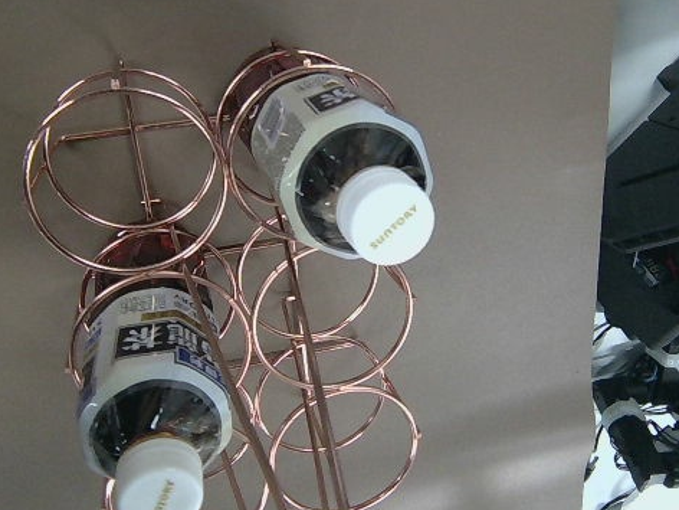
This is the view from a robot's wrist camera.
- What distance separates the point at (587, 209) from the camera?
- 0.502 m.
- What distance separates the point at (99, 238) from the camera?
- 0.416 m.
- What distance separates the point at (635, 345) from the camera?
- 0.723 m.
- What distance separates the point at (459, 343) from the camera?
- 0.520 m.
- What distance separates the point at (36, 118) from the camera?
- 0.380 m.
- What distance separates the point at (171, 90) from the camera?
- 0.392 m.
